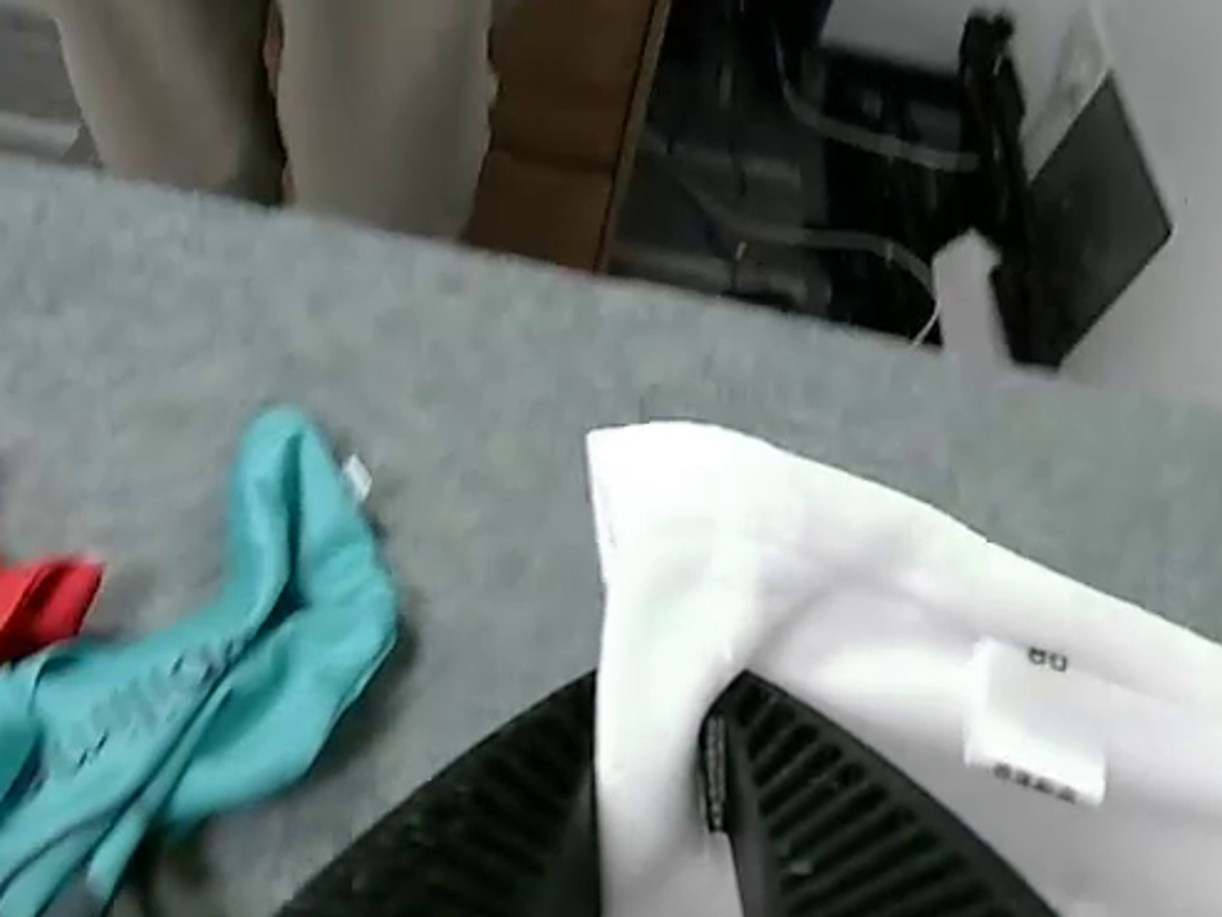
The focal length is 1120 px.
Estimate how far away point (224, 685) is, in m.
0.386
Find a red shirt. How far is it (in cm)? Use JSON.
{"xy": [21, 603], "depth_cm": 38.9}
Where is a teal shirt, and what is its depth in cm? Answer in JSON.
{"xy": [177, 675], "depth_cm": 37.8}
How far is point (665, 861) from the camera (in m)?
0.127
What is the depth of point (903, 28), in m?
1.375
